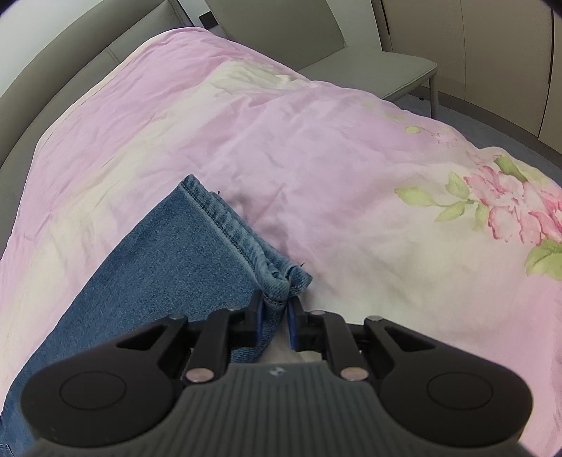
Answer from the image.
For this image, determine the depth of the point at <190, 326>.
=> 8.8 centimetres.
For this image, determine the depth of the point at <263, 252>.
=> 16.5 centimetres.
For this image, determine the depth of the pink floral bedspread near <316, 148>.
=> 24.1 centimetres.
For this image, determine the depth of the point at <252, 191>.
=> 24.6 centimetres.
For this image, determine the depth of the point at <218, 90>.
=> 36.5 centimetres.
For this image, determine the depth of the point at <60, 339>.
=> 20.6 centimetres.
